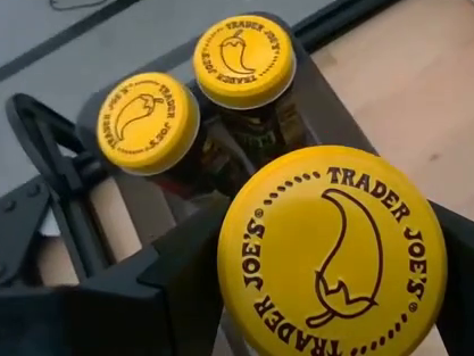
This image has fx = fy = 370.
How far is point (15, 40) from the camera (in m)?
1.47
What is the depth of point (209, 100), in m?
0.18
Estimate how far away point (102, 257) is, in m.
0.25
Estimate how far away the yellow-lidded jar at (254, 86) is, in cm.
17.6
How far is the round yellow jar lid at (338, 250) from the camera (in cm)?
7.3
